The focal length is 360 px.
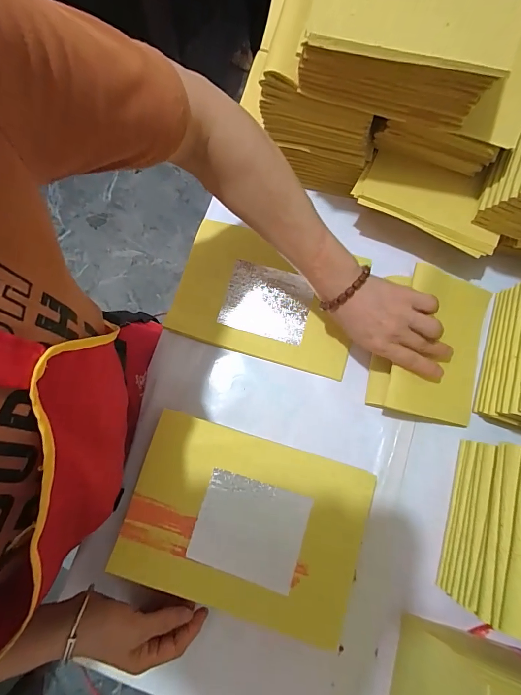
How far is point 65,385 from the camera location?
0.683 feet

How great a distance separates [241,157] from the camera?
0.291 meters

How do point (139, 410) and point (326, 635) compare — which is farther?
point (139, 410)

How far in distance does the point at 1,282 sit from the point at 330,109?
34.2 cm

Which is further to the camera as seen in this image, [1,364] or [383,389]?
[383,389]

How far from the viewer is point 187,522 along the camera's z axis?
14.10 inches

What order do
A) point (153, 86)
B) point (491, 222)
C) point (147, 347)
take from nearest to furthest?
point (153, 86)
point (491, 222)
point (147, 347)

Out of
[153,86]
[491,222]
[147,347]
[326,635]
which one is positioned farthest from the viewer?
[147,347]

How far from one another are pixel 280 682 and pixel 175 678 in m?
0.112

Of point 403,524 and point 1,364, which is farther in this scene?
point 403,524

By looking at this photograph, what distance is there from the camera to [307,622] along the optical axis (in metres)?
0.329

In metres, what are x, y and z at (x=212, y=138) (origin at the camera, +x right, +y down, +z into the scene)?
(-0.036, -0.157, 0.275)

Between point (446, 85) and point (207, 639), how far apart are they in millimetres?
591

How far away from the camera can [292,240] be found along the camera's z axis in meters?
0.339

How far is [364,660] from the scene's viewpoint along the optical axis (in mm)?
380

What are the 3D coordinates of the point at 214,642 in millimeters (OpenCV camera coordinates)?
(-51, 324, 401)

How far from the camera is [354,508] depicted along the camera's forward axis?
14.10 inches

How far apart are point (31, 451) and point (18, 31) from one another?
0.200m

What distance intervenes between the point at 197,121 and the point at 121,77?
0.205 feet

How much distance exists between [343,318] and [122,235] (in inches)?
52.47

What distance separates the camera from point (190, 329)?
0.446 meters

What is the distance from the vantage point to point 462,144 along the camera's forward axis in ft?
1.189

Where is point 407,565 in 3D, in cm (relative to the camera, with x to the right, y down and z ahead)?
(16.7, 24.7, 41.3)
